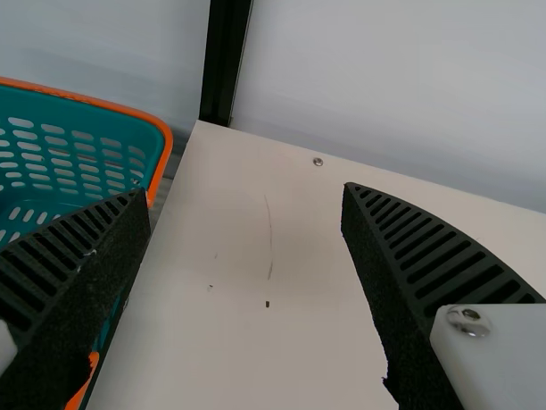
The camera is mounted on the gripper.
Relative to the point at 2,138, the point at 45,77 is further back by 8.5 cm.
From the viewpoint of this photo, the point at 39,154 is 43.5 cm away.
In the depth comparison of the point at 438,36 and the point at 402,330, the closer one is the point at 402,330.
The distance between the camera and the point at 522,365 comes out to 6.1 cm.
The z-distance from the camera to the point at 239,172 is 42.7 cm.
